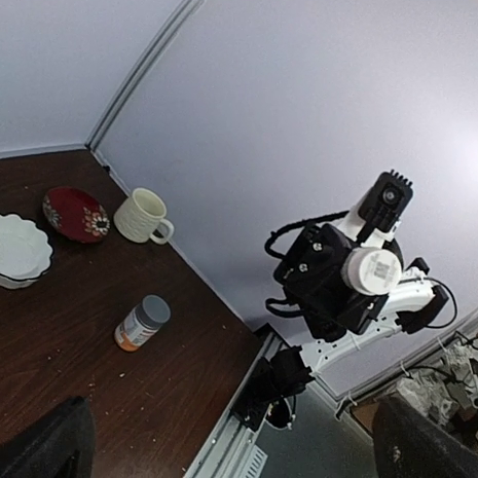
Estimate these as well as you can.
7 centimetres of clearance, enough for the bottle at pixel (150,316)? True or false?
true
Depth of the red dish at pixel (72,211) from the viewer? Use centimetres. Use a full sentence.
Seen from the camera, the red dish at pixel (72,211) lies at a depth of 68.3 centimetres.
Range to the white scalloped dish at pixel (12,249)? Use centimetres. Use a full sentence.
The white scalloped dish at pixel (12,249) has a depth from the camera of 51.2 centimetres.
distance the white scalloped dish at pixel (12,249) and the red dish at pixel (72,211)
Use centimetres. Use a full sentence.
As the crow flies, the white scalloped dish at pixel (12,249) to the red dish at pixel (72,211) is 19.1 centimetres.
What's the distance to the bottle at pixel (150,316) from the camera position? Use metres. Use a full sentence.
In camera coordinates, the bottle at pixel (150,316) has a depth of 0.510 metres.
